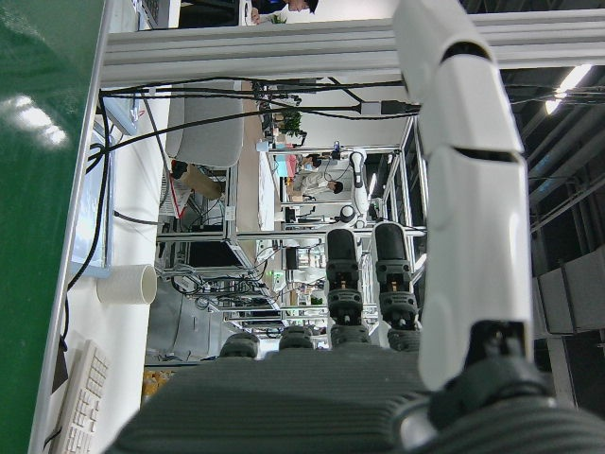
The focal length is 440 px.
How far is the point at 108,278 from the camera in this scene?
877mm

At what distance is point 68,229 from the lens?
31.1cm

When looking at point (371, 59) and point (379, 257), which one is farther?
point (371, 59)

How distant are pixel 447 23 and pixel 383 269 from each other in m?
0.187

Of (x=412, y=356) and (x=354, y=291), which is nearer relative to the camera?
(x=412, y=356)

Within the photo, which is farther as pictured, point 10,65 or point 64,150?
point 64,150

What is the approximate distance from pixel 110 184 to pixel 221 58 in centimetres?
50.5

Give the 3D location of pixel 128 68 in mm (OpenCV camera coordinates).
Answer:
(-212, -195, 528)

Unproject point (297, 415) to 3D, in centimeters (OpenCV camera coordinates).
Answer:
(-0.1, 3.3, 7.9)

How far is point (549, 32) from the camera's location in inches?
19.87

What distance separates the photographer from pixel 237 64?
1.716 ft

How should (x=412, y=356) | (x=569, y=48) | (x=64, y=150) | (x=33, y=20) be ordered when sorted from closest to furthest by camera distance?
(x=412, y=356), (x=33, y=20), (x=64, y=150), (x=569, y=48)

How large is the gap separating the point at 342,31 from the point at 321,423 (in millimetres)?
518

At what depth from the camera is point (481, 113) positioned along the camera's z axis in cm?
8.8

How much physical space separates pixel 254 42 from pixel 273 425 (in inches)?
20.40

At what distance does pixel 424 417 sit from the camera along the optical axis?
78mm

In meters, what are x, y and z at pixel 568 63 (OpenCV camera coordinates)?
(0.313, -0.196, 0.515)

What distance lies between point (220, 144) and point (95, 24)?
1.497 m

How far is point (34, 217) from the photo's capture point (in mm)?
271

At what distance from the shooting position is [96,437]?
2.801 ft

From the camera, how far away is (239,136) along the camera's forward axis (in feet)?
6.109

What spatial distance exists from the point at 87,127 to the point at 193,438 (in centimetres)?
32.8

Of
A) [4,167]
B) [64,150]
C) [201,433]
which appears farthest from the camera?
[64,150]
